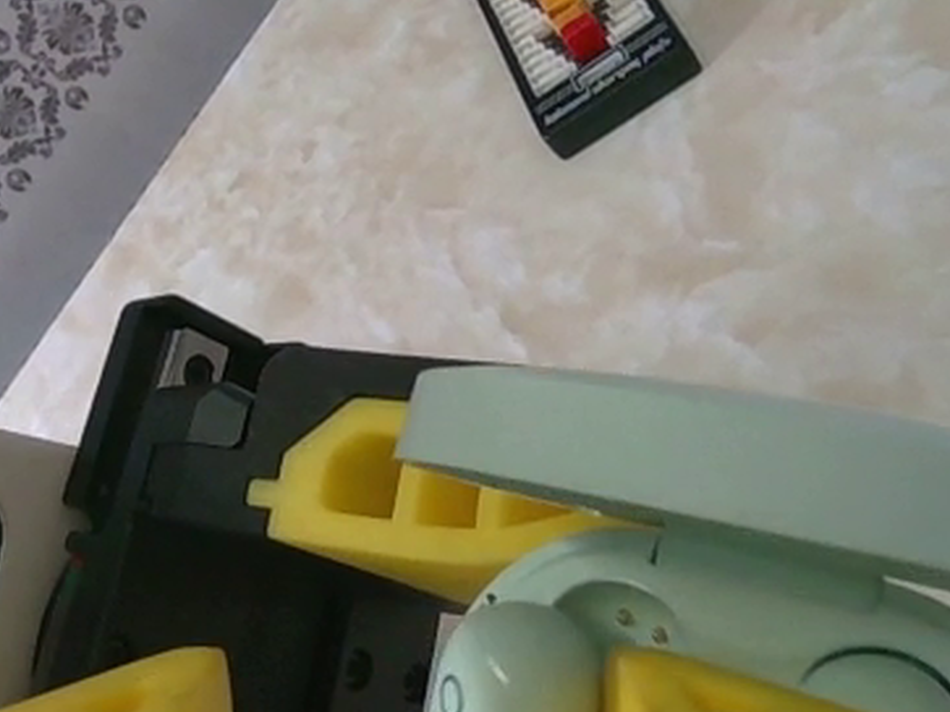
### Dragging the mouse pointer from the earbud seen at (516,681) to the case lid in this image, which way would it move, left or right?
right

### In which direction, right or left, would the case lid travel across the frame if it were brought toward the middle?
left

